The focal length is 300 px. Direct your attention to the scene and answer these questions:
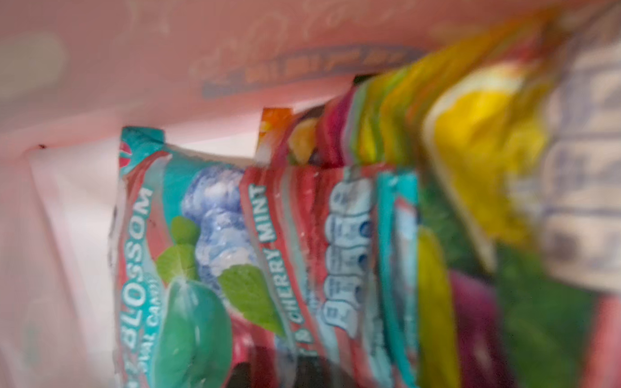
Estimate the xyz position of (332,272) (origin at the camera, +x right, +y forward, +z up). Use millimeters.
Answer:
(5, 83, -20)

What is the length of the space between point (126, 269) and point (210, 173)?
2.01 inches

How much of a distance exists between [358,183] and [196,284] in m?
0.063

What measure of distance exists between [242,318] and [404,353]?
1.93 inches

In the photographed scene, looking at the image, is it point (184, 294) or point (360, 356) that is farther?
point (184, 294)

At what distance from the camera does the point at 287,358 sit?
89mm

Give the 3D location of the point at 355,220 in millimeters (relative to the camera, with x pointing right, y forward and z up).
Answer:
(11, 81, -7)

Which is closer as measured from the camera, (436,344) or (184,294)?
(436,344)

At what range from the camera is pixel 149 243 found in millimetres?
107

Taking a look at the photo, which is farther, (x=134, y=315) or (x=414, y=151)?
(x=134, y=315)

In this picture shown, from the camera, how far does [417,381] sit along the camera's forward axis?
0.243ft

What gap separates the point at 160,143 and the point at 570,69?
0.126 m

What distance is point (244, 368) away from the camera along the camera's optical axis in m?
0.084

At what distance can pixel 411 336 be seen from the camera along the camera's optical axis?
7.4 centimetres

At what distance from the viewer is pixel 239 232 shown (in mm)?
95

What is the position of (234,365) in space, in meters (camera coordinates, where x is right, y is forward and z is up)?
(-0.025, 0.093, -0.052)

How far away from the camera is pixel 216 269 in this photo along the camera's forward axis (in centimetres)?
9.7

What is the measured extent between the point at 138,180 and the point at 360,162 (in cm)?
8.6

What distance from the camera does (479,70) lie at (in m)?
0.072

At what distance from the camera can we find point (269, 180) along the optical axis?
94mm
